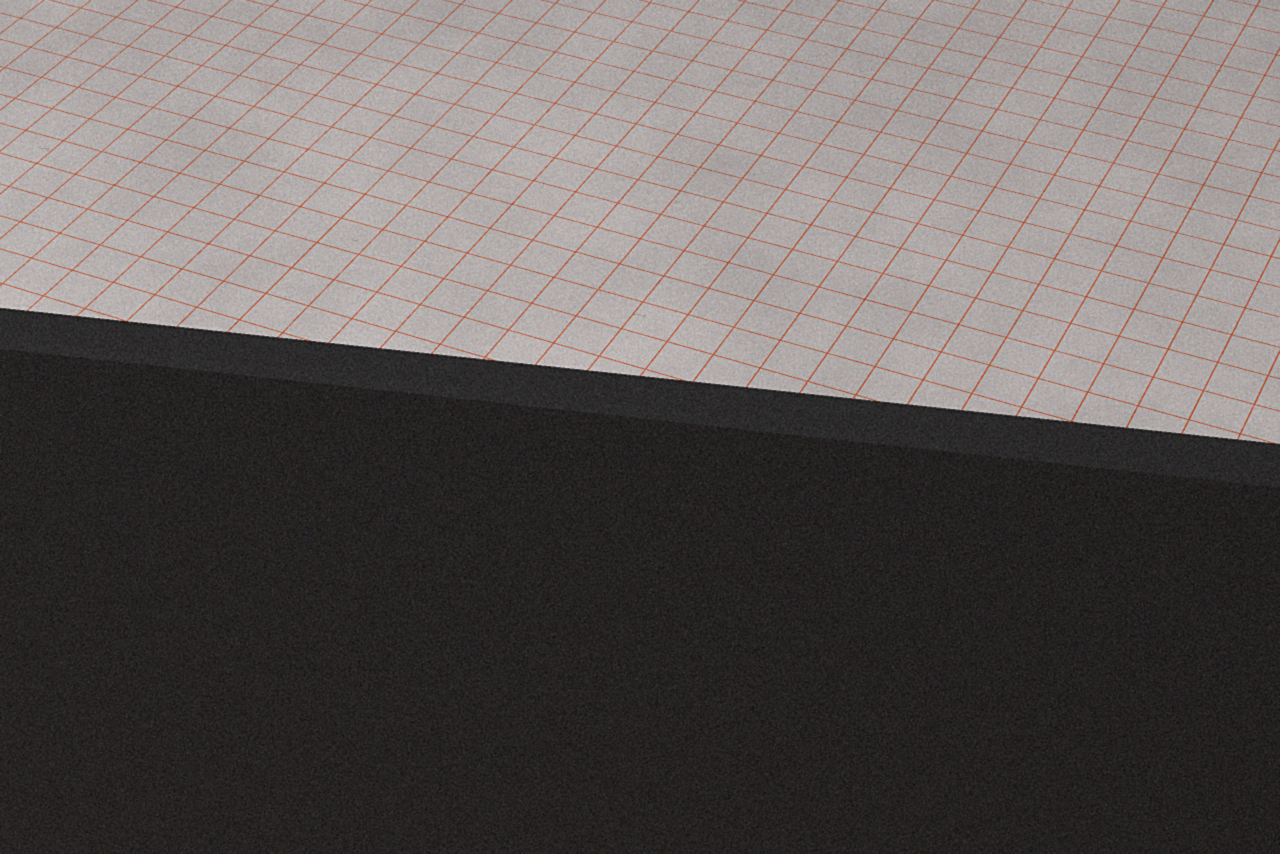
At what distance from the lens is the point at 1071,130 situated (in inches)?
32.43

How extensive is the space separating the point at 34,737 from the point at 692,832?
0.11 m

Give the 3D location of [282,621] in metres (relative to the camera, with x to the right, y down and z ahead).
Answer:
(-0.053, 0.029, 0.399)

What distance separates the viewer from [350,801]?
1.406 ft

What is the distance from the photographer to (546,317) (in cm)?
74.7

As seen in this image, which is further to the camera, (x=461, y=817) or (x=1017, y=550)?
(x=461, y=817)

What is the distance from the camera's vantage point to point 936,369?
72.9cm

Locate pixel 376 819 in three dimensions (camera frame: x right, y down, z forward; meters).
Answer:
(-0.042, 0.063, 0.431)

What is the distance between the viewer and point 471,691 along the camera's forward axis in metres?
0.40

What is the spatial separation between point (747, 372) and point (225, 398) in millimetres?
371

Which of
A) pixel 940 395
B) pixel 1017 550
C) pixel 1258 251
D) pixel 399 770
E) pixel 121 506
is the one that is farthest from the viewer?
pixel 1258 251

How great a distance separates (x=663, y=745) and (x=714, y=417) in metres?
0.07

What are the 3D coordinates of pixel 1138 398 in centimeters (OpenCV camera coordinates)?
(13.4, -0.8, 71.9)

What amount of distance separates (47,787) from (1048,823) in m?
0.16

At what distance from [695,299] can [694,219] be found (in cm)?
4.0

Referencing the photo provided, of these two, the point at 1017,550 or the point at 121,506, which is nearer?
the point at 1017,550

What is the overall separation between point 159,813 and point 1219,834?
17.1 centimetres

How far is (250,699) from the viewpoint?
16.30 inches

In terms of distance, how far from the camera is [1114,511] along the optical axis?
0.35 m

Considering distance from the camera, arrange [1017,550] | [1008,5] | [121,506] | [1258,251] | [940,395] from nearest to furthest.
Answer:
[1017,550] < [121,506] < [940,395] < [1258,251] < [1008,5]

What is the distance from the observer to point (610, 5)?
2.900ft

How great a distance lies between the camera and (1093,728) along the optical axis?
0.38 meters
